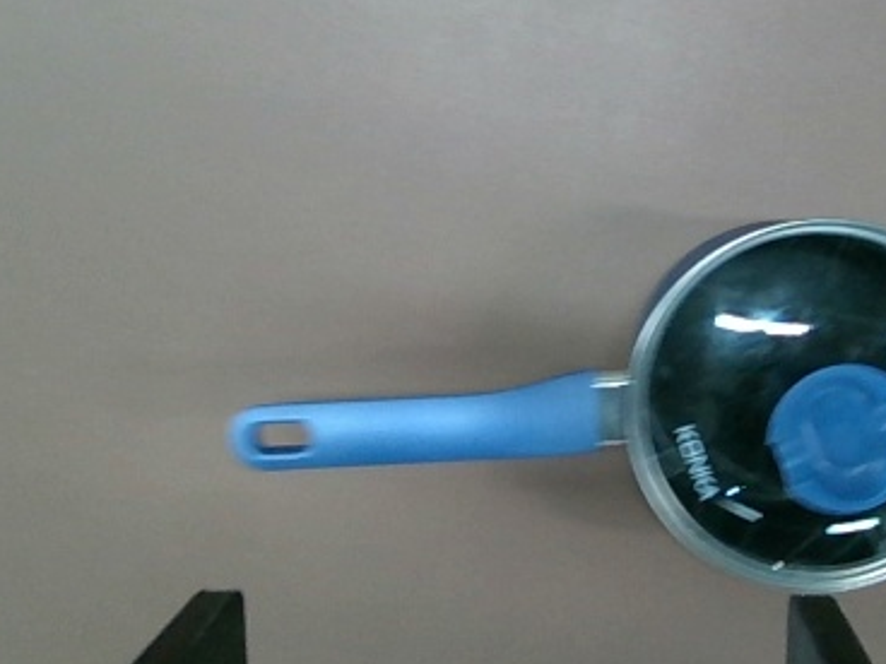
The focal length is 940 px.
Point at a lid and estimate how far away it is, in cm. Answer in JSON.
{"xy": [728, 371], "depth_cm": 41.3}
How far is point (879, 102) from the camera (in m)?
0.49
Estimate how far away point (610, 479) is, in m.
0.51
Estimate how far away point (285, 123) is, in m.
0.49
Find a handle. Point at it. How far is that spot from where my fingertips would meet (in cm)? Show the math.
Where the fingertips would meet: pixel (519, 613), depth ~ 16.4 cm
Handle: pixel (415, 434), depth ~ 41.4 cm
Forward = object depth - fingertip depth = 41.4 - 16.4 = 25.0 cm
Right of the fingertips ~ -6.2 cm
Down from the fingertips ~ 1.5 cm
Straight-line distance = sqrt(forward**2 + right**2 + down**2) = sqrt(25.0**2 + (-6.2)**2 + 1.5**2) = 25.8 cm
